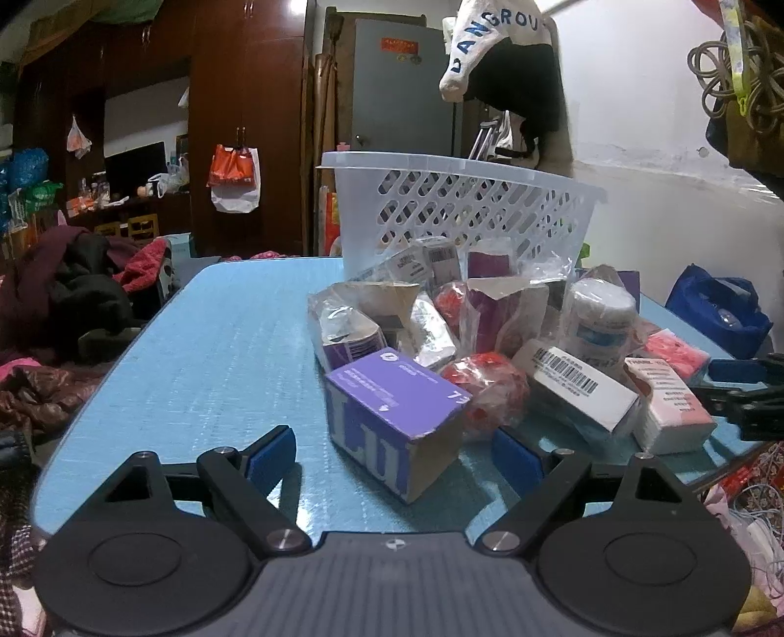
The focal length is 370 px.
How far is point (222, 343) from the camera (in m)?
0.250
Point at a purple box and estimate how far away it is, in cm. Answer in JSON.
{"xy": [393, 414], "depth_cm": 13.5}
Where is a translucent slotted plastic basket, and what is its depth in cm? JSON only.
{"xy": [393, 197], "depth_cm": 28.6}
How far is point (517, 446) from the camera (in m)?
0.115
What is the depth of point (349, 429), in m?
0.155
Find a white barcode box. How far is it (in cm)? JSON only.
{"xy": [570, 390], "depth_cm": 17.0}
